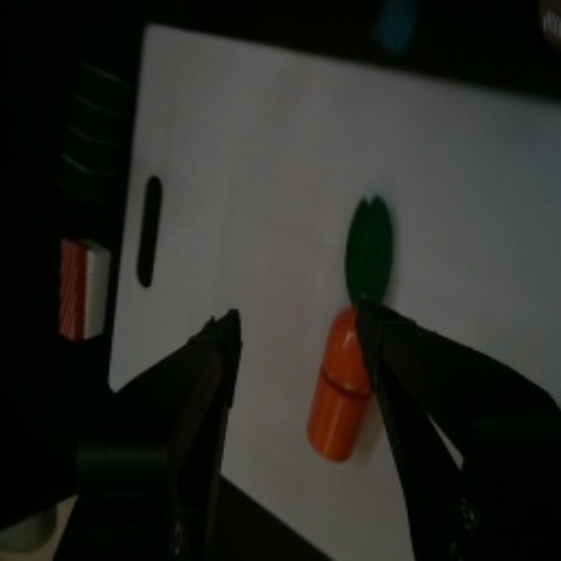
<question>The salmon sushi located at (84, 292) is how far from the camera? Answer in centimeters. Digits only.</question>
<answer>34.2</answer>
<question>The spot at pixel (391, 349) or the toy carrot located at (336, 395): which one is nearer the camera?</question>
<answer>spot at pixel (391, 349)</answer>
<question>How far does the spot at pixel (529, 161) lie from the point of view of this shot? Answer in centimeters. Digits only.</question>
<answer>20.7</answer>
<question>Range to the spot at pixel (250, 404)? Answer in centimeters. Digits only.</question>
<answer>29.9</answer>
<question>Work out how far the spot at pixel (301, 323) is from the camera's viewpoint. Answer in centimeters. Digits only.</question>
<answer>27.4</answer>
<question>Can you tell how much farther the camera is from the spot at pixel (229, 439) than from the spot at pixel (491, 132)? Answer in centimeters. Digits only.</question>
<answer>9.8</answer>
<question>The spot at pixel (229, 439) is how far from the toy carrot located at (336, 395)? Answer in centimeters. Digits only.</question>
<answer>12.2</answer>
